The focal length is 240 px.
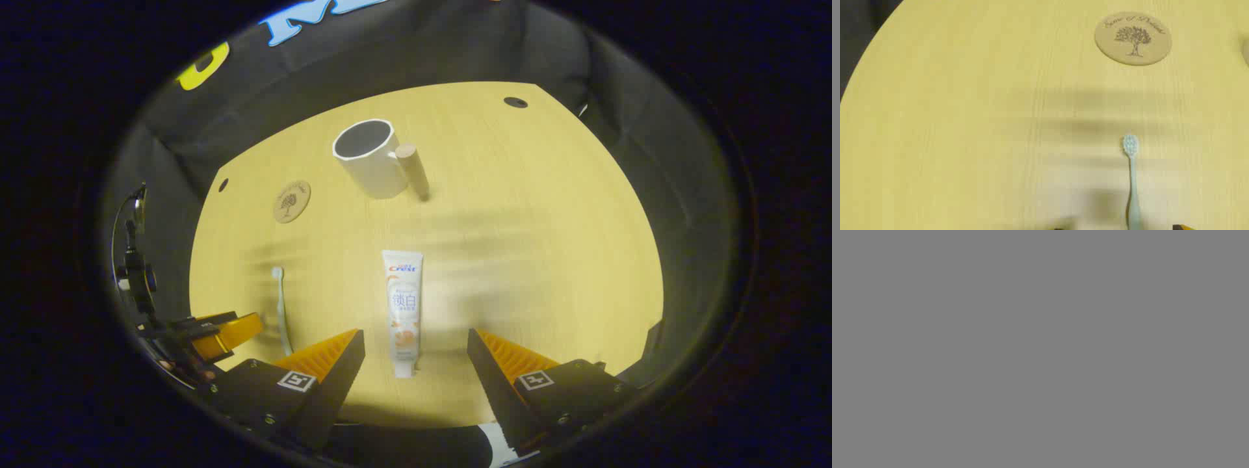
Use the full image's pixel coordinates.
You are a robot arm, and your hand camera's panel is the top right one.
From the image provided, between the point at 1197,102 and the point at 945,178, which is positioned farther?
the point at 945,178

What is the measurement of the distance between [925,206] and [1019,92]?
17.5 centimetres

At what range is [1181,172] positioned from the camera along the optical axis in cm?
17.5

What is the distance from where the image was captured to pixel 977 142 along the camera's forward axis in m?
0.233

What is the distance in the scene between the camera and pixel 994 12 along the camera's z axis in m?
0.306

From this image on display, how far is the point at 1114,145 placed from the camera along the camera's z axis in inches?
7.81

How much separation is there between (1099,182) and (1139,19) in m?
0.214

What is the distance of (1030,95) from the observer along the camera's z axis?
0.236m

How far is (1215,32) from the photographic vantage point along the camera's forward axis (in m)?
0.223

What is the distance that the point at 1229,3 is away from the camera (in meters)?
0.242

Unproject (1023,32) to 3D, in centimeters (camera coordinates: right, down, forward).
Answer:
(-3.1, -11.1, 27.3)

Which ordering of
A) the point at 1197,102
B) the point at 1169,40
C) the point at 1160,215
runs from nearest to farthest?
the point at 1160,215
the point at 1197,102
the point at 1169,40

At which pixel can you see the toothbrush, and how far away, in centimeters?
(1133, 218), 16.6 centimeters

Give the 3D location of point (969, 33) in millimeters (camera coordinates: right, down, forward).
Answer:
(-109, -123, 297)

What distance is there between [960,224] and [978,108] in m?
0.134

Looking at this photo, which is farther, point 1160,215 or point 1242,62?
point 1242,62

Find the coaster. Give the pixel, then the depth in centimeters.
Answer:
(1133, 38), 23.5 centimeters

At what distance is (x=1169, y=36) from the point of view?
0.228 metres

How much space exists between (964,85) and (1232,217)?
317 mm
